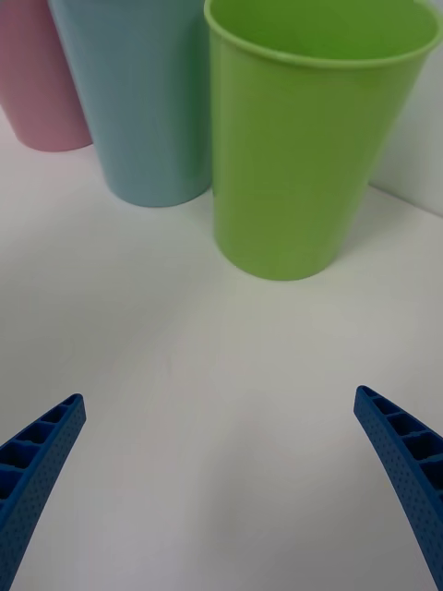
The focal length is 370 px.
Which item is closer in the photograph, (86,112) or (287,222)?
(287,222)

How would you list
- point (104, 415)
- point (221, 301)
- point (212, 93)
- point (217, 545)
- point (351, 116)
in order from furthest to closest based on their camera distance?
point (221, 301) → point (104, 415) → point (212, 93) → point (217, 545) → point (351, 116)

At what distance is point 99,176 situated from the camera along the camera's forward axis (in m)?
0.477

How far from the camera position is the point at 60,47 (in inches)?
16.17

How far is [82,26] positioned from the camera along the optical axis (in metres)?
0.291

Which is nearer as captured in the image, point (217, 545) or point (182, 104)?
point (217, 545)

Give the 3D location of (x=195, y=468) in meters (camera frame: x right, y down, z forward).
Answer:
(-0.018, 0.134, 0.284)

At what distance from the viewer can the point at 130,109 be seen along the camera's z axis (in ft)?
1.134

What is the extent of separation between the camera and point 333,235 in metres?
0.350

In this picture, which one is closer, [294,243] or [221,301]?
[294,243]

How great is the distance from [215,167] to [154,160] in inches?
3.84

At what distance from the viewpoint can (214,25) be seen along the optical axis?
8.98 inches

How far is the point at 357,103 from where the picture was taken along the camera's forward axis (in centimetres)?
22.6

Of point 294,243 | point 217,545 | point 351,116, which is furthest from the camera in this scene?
point 294,243

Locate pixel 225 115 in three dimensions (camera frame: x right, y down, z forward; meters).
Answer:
(0.006, -0.137, 0.270)

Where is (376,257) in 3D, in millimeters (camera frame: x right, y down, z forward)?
(180, -47, 411)

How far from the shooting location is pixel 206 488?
0.907 feet

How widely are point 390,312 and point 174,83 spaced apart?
307 millimetres

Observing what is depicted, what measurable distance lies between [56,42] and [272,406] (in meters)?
0.455

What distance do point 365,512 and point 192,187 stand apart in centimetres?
37.2

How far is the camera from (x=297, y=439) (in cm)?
29.8

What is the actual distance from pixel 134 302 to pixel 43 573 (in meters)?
0.225

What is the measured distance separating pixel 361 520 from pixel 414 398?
4.53 inches
